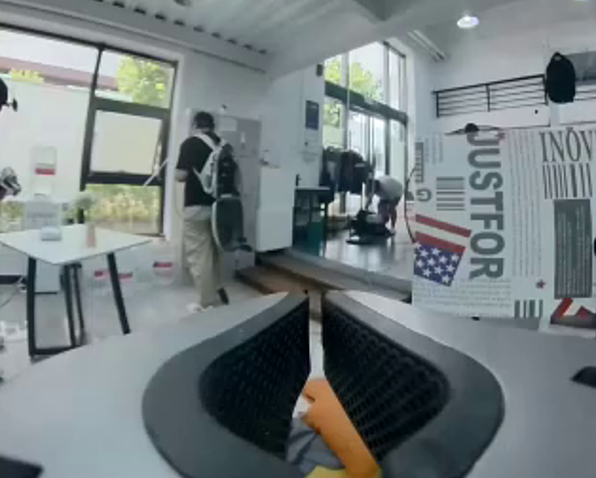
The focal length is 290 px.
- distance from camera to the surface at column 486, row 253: 0.23 metres
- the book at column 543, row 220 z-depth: 0.21 metres
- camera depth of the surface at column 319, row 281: 2.89 metres
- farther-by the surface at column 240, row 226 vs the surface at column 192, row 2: 0.87 metres
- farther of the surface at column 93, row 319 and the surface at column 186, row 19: the surface at column 186, row 19
